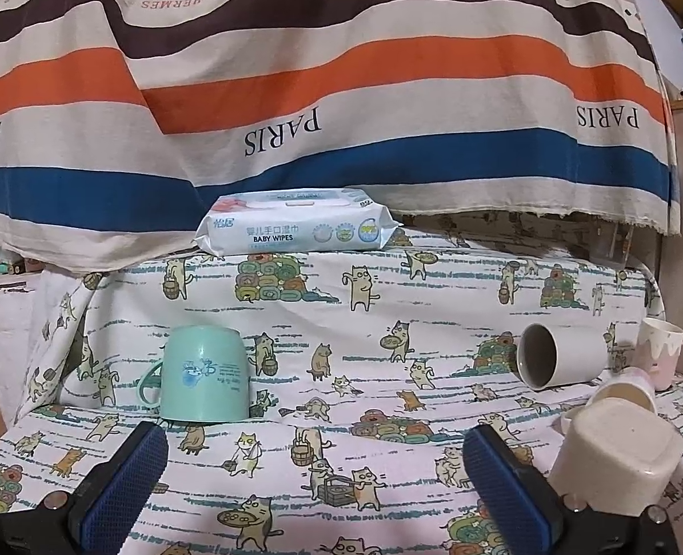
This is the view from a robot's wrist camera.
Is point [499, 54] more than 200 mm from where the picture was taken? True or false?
True

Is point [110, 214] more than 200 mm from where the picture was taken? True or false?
True

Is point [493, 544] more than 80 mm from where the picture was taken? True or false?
True

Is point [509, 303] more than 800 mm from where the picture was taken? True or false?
False

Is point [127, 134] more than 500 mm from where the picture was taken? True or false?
False

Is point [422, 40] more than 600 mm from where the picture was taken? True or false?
False

